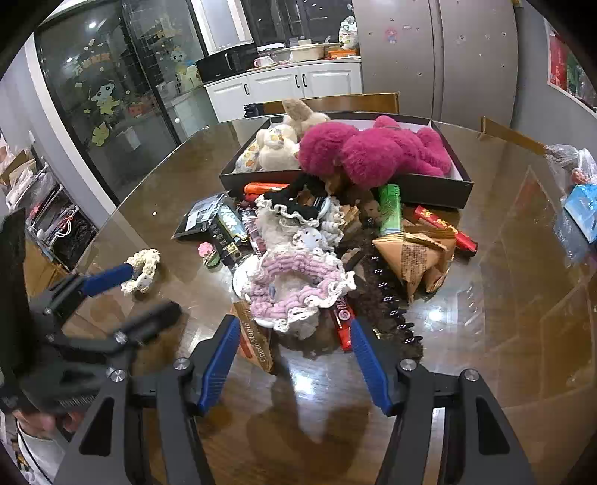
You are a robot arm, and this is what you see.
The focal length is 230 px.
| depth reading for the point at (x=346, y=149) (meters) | 0.159 |
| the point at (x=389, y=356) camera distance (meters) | 0.083 |
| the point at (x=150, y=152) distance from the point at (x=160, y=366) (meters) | 1.867 |
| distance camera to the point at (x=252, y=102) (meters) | 1.570 |
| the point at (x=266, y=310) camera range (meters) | 0.143 |
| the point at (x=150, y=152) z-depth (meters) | 1.424 |
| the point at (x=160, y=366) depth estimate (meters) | 0.181 |
